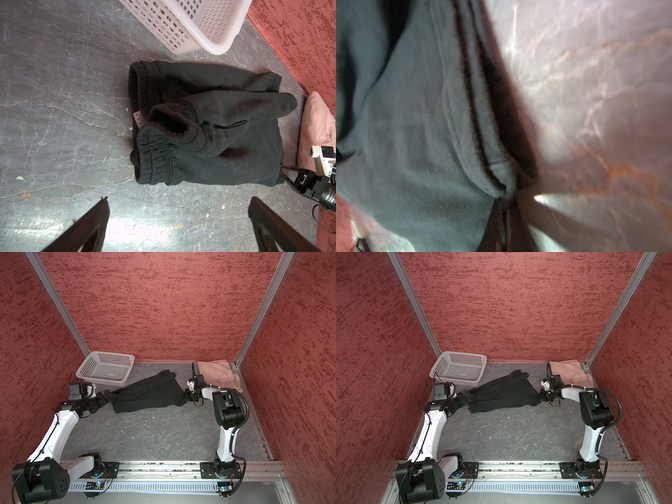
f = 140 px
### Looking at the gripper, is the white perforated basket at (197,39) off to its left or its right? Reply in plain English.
Should be right.

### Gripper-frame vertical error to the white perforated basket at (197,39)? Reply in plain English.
Should be 9.8 cm up.

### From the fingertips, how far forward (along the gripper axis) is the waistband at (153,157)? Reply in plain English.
Still 9.4 cm.

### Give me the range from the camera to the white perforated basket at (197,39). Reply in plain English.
That's 17.4 cm.

